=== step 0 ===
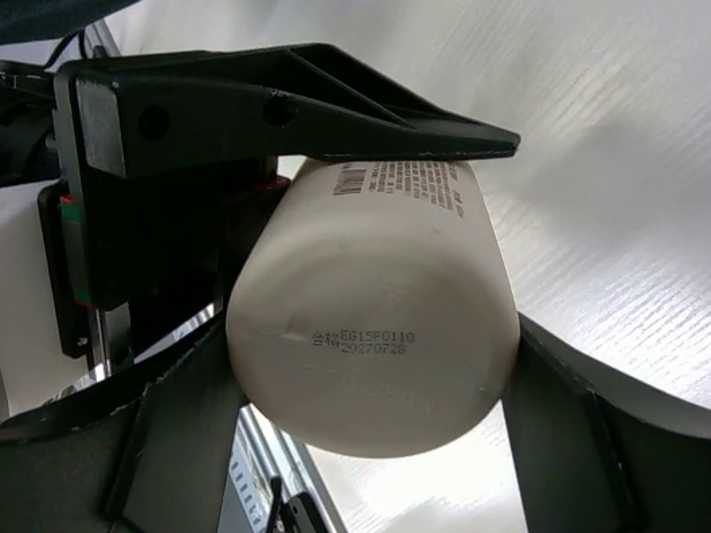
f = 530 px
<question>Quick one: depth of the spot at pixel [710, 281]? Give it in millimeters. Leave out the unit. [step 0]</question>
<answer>206</answer>
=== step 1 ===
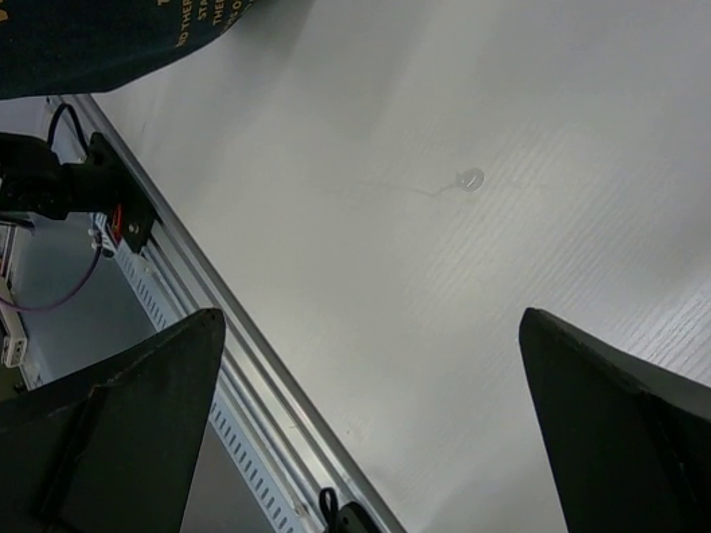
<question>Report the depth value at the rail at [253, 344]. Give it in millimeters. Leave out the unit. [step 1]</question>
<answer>532</answer>
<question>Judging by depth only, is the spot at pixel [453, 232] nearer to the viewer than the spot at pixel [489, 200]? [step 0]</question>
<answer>yes</answer>
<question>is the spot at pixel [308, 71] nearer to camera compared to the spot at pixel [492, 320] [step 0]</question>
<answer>no</answer>
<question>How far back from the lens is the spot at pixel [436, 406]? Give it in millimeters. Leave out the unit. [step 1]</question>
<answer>387</answer>
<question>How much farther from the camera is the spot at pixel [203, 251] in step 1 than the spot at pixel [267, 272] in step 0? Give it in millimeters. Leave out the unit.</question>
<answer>481</answer>
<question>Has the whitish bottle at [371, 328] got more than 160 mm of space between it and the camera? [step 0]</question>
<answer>no</answer>
